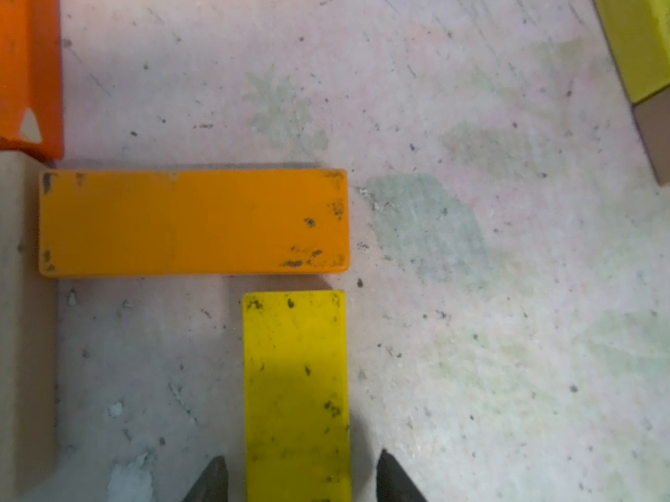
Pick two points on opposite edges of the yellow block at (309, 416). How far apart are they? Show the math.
Physical span ≈ 2.8 cm
Opposite edges: (245, 418), (349, 415)
Span in pixels = sqrt((349 - 245)^2 + (418 - 415)^2) = 104 px
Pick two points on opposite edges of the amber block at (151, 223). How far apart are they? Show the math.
Physical span ≈ 8.5 cm
Opposite edges: (38, 224), (349, 222)
Span in pixels = sqrt((349 - 38)^2 + (224 - 222)^2) = 311 px
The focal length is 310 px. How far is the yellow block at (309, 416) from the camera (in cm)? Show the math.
Depth = focal length * physical span / span in pixels = 310 * 2.8 / 104 = 8.3 cm
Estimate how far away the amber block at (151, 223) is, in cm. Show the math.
Depth = focal length * physical span / span in pixels = 310 * 8.5 / 311 = 8.5 cm
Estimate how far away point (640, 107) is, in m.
0.11
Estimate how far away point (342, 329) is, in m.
0.09
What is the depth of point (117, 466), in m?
0.09
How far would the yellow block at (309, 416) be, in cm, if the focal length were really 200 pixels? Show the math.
Depth = focal length * physical span / span in pixels = 200 * 2.8 / 104 = 5.4 cm
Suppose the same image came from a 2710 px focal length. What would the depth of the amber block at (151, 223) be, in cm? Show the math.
Depth = focal length * physical span / span in pixels = 2710 * 8.5 / 311 = 74.1 cm
